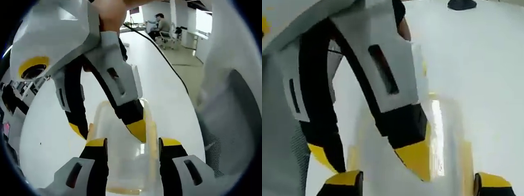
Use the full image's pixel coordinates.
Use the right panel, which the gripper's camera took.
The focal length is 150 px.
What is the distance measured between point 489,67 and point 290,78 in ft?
0.989

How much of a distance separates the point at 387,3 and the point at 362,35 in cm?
1.9

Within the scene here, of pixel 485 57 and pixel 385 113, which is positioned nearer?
pixel 385 113

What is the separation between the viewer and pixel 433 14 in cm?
39.0

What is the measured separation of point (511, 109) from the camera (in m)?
0.187

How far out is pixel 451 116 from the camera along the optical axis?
0.211 metres

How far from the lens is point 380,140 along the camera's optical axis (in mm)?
220

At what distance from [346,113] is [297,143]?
0.130m

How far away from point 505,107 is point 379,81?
8.73 inches

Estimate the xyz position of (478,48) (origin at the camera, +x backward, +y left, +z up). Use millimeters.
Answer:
(-274, -178, 108)

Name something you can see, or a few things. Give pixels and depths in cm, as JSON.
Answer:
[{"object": "tripod", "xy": [462, 3], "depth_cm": 37.6}]

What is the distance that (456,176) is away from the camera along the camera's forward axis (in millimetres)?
164

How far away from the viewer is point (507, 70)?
226mm

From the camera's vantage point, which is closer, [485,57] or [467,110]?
[467,110]

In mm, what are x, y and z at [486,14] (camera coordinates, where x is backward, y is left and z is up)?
(-349, -279, 266)

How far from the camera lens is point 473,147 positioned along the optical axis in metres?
0.178

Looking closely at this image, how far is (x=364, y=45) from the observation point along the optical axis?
67 millimetres

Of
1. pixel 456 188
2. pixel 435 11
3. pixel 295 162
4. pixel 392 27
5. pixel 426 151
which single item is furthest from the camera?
pixel 435 11
